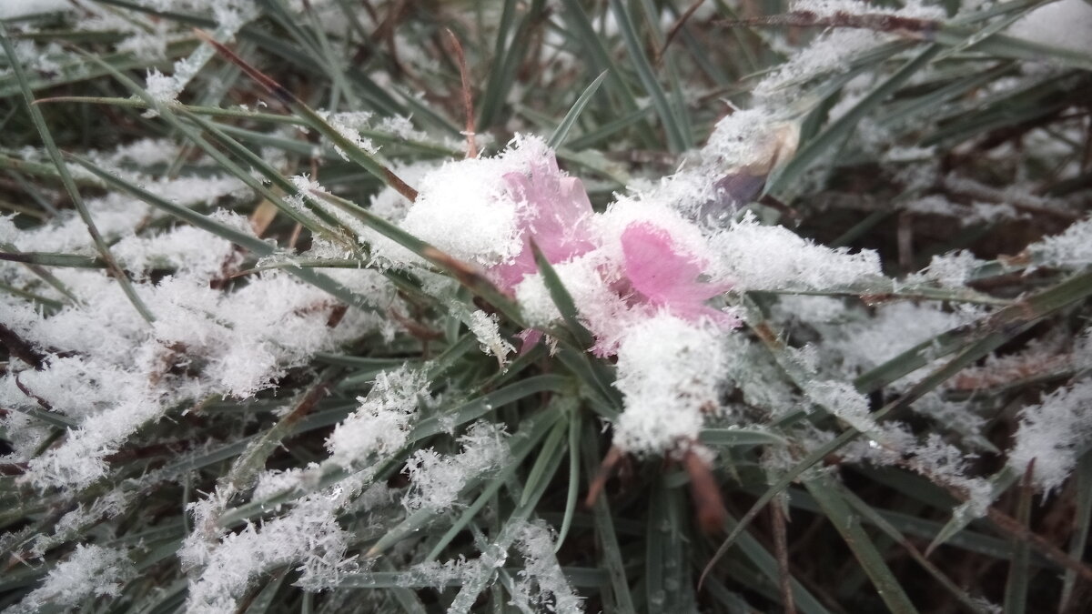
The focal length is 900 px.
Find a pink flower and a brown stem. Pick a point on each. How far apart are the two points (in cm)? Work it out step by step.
Pink flower: pixel (546, 220), depth ≈ 14.0 cm
Brown stem: pixel (465, 95), depth ≈ 14.8 cm
Offset across the image ≈ 2.5 cm
Depth offset = 14.8 - 14.0 = 0.8 cm
Straight-line distance = sqrt(offset across the image^2 + depth offset^2) = sqrt(2.5^2 + 0.8^2) = 2.6 cm
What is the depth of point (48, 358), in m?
0.16
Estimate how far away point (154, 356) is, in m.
0.16
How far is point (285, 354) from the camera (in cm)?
16.6
